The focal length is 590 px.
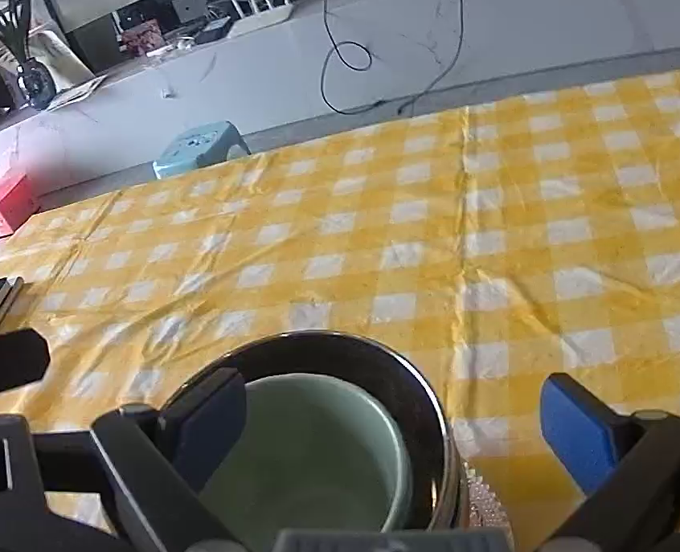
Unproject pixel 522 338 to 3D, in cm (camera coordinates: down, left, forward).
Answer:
(3.9, -11.1, 35.8)

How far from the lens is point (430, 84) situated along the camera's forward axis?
1.608 meters

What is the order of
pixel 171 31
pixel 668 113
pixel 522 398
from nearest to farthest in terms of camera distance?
pixel 522 398, pixel 668 113, pixel 171 31

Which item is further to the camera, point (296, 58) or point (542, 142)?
point (296, 58)

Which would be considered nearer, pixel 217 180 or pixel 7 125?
pixel 217 180

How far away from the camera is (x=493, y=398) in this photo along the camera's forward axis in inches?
13.03

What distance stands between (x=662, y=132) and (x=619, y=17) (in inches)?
45.93

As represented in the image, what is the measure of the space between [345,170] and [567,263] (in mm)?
265

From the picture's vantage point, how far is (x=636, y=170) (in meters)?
0.438

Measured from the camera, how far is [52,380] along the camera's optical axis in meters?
0.485

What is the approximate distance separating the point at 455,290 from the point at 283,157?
0.316 meters

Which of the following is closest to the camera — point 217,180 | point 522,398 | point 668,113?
point 522,398

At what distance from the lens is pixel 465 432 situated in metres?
0.321

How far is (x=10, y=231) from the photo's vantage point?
192.3cm

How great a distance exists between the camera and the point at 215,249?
556 millimetres

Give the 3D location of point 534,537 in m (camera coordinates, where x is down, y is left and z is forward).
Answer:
(0.127, -0.090, 0.260)

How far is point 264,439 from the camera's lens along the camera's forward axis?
0.230 metres

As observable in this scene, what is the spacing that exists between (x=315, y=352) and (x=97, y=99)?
6.092 feet

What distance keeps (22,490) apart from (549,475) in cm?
27.0

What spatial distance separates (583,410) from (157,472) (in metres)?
0.080

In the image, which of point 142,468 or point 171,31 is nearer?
point 142,468

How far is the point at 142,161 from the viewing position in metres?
1.920

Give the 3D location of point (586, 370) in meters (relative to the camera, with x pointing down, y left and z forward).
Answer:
(0.056, -0.139, 0.321)
